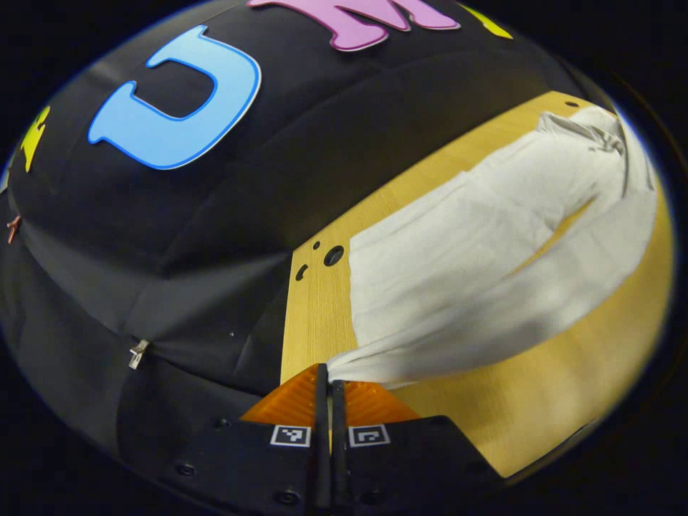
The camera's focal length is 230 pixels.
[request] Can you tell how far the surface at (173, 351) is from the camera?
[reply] roughly 16.9 inches
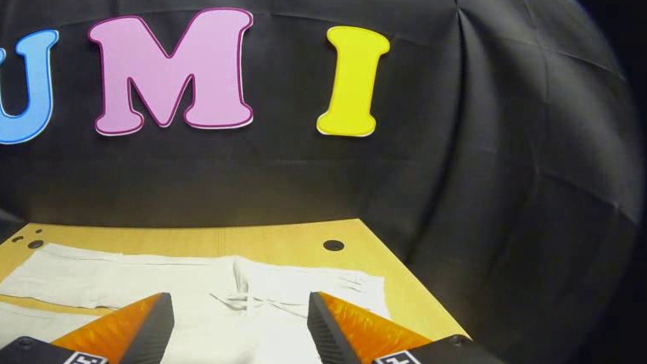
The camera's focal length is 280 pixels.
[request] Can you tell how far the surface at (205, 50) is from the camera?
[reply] roughly 16.9 inches
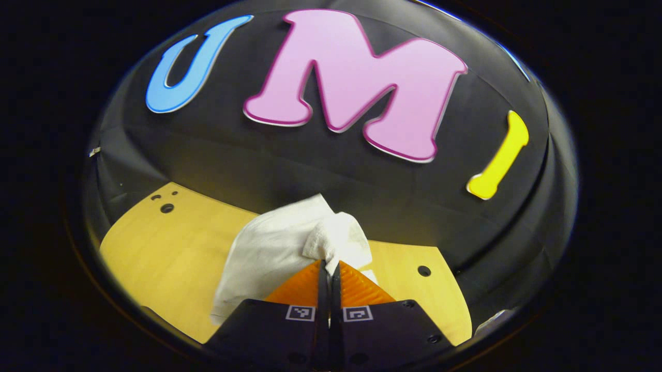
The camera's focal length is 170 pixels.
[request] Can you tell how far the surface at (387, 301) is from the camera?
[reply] roughly 2.7 inches
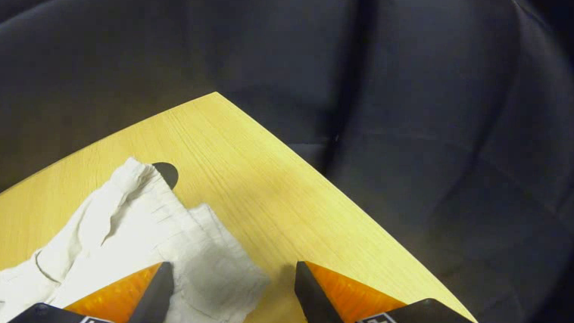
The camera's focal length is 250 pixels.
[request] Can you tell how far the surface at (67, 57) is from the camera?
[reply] roughly 5.7 inches
